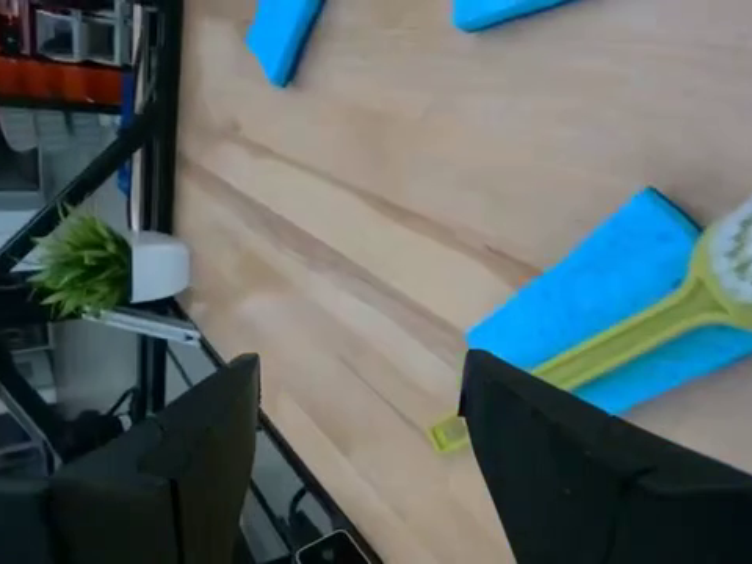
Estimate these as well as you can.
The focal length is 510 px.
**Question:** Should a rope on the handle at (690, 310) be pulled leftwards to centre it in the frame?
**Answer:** yes

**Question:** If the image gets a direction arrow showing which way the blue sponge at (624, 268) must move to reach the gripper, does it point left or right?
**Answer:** left

